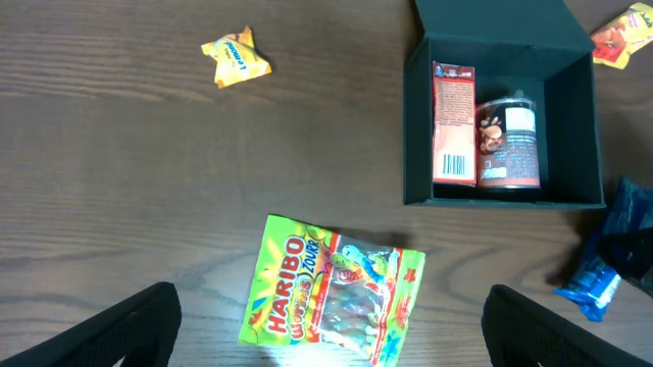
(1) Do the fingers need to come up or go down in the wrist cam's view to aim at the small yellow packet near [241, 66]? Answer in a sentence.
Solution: To line up on the small yellow packet near [241, 66], the camera view shows the gripper should go up.
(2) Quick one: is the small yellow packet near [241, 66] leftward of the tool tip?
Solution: yes
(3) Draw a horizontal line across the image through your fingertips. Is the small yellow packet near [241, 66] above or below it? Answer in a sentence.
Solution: The small yellow packet near [241, 66] appears above the fingertips in the image.
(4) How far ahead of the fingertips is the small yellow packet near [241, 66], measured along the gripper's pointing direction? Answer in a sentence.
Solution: The axial distance from the jaws to the small yellow packet near [241, 66] is 330 millimetres.
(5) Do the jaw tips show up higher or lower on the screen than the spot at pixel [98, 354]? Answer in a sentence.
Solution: The jaw tips are higher in the image.
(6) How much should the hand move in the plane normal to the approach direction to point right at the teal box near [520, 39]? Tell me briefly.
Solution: Move the gripper 216 millimetres right and 56 millimetres up.
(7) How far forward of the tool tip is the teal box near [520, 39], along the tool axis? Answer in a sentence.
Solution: Depth-wise, along the approach, the teal box lies in front of the fingers by 335 millimetres.
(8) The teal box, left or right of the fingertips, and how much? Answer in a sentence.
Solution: The side-to-side move that centers the gripper on the teal box is 216 millimetres right.
